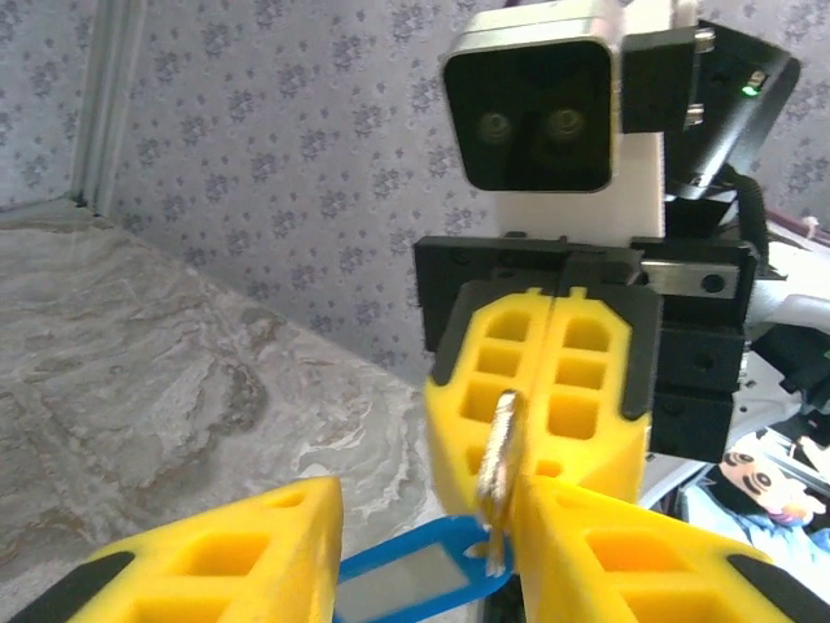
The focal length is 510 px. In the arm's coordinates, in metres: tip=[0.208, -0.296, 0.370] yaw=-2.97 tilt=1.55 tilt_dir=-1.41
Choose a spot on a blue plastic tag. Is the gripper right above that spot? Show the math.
Blue plastic tag: at (415, 578)
Going straight down, the gripper lands at: (386, 569)
Error right in the picture ≈ 0.006 m
Error up in the picture ≈ 0.001 m
Picture right, in the arm's axes = (cos(yaw), sin(yaw)) = (cos(-2.97), sin(-2.97)) = (-0.985, -0.171)
Picture up, in the arm's axes = (-sin(yaw), cos(yaw)) = (0.171, -0.985)
Move = error right × picture right + error up × picture up = 0.006 × (-0.985, -0.171) + 0.001 × (0.171, -0.985) = (-0.006, -0.002) m
New position = tip + move = (0.208, -0.296) + (-0.006, -0.002) = (0.202, -0.298) m
Length of the move = √((-0.006)² + (-0.002)²) = 0.006 m
Lined up (within 0.02 m)? 0.006 < 0.02, so yes
